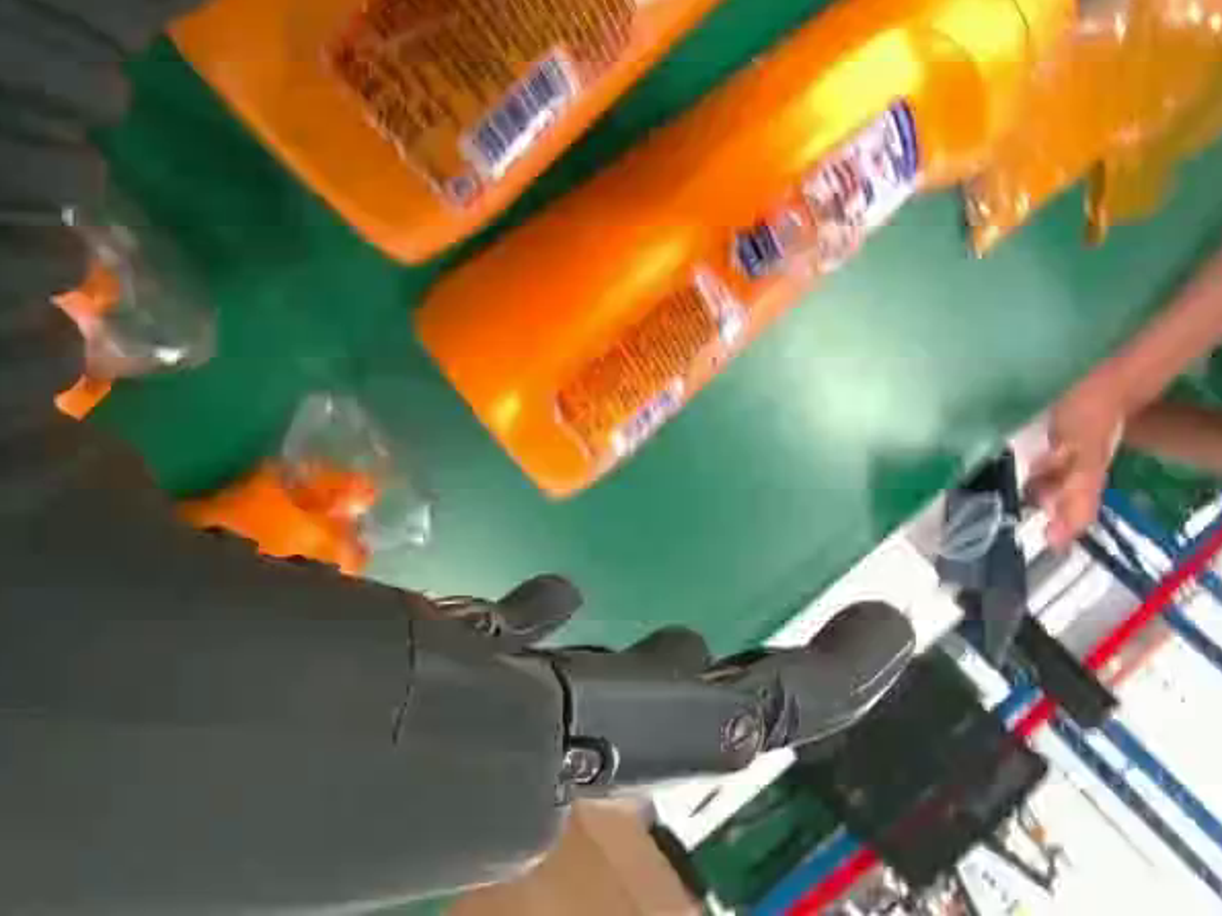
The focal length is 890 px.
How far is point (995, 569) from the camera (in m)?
0.909
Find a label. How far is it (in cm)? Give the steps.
Location: (816, 229)
Edges: (759, 276), (917, 138)
Apparent size = √((917 - 759)² + (276 - 138)²) = 210 px
True size ≈ 7.3 cm
Distance = focal length · true size / apparent size = 890 · 7.3 / 210 = 30.9 cm
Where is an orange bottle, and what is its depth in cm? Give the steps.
Location: (580, 329)
Edges: (703, 104), (828, 269)
Apparent size = √((828 - 703)² + (269 - 104)²) = 207 px
True size ≈ 7.2 cm
Distance = focal length · true size / apparent size = 890 · 7.2 / 207 = 31.0 cm
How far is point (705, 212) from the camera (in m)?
0.290
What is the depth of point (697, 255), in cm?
29.2
